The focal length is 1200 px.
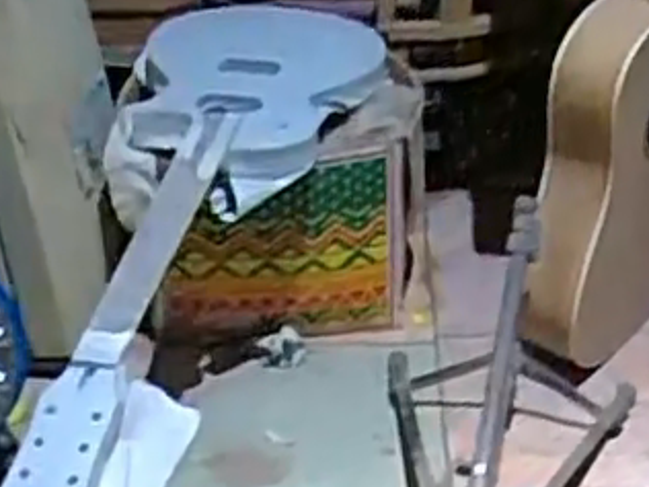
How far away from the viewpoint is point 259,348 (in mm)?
1628

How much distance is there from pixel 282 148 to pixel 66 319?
382 mm

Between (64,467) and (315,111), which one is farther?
(315,111)

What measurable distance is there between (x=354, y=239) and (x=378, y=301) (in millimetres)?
114

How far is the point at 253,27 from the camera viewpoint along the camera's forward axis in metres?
1.709

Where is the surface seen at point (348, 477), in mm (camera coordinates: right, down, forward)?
(29, 286, 1468)

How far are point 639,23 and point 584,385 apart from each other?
1.570ft

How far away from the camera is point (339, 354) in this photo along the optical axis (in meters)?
1.655

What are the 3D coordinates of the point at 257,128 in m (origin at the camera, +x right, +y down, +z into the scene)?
(-0.079, -0.138, 1.460)

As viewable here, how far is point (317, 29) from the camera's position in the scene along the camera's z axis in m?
1.720

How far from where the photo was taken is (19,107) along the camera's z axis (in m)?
1.471

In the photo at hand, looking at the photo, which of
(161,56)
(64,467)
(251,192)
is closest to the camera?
(64,467)

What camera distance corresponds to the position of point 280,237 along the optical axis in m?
1.565

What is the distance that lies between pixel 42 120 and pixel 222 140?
234 mm

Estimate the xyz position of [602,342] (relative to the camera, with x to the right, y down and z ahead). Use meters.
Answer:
(0.373, 0.132, 1.588)

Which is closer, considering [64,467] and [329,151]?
[64,467]

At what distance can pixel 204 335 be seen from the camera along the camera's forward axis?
1656 mm

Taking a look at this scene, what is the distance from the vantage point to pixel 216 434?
4.909ft

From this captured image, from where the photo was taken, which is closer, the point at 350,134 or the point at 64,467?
the point at 64,467

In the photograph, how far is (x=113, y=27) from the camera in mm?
1862

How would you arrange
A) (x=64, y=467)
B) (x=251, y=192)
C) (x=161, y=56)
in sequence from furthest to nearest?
(x=161, y=56) > (x=251, y=192) > (x=64, y=467)

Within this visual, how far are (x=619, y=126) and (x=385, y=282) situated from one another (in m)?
0.413

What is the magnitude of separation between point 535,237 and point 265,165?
339 millimetres
